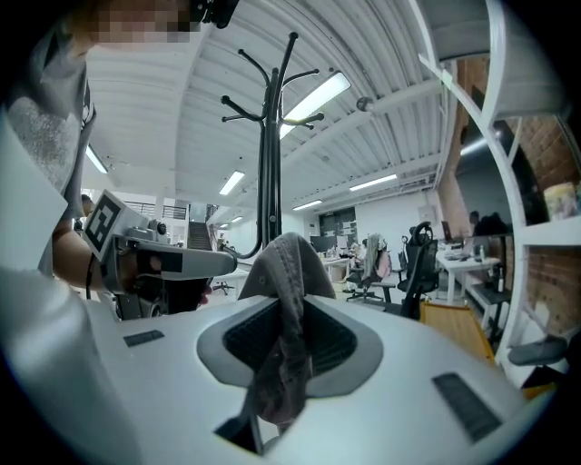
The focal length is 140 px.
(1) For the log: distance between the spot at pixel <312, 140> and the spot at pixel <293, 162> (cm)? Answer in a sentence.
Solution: The distance separating the spot at pixel <312, 140> and the spot at pixel <293, 162> is roughly 60.0 centimeters.
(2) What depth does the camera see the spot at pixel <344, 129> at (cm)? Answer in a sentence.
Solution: Looking through the camera, the spot at pixel <344, 129> is about 168.2 centimeters away.
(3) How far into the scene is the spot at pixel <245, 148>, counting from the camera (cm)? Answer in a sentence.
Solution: Relative to the camera, the spot at pixel <245, 148> sits at a depth of 225.9 centimeters.
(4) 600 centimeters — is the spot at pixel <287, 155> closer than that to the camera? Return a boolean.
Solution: true
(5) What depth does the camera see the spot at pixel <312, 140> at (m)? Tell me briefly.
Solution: The spot at pixel <312, 140> sits 2.071 meters from the camera.
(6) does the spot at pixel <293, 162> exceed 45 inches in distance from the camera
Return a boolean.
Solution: true
